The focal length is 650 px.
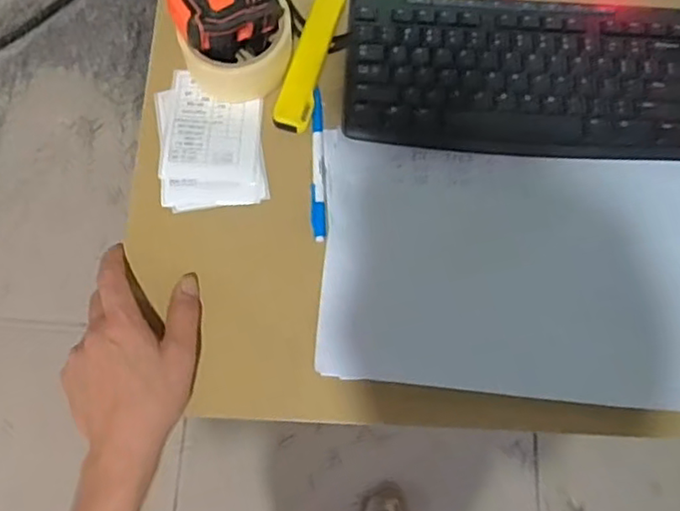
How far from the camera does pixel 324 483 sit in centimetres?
143.2

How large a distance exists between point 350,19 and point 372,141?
0.369ft

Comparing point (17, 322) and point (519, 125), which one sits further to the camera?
point (17, 322)

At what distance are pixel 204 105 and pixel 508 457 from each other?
47.43 inches

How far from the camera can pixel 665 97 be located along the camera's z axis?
0.551m

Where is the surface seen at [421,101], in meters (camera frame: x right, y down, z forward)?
(0.066, -0.126, 0.538)

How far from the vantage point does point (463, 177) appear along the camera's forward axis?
1.765 feet

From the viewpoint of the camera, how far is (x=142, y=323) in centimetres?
46.6

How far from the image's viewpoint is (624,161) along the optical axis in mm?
532

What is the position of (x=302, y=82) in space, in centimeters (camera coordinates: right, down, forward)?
(-3.2, -14.5, 54.4)

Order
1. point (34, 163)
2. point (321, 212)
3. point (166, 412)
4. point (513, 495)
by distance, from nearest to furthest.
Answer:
1. point (166, 412)
2. point (321, 212)
3. point (513, 495)
4. point (34, 163)

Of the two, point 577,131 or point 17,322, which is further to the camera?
point 17,322

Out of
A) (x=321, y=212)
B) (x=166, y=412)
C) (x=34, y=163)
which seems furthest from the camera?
(x=34, y=163)

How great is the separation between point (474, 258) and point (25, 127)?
1532 mm

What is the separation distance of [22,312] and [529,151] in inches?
54.43

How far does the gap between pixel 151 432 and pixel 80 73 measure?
153.8 cm

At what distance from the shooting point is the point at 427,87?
0.541 m

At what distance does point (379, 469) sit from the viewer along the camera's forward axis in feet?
4.805

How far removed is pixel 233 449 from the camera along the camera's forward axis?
4.842 feet

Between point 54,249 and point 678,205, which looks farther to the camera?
point 54,249

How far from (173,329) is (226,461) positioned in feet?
3.571

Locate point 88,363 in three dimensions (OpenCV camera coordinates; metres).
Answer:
(-0.181, 0.077, 0.458)

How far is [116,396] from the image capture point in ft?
1.455
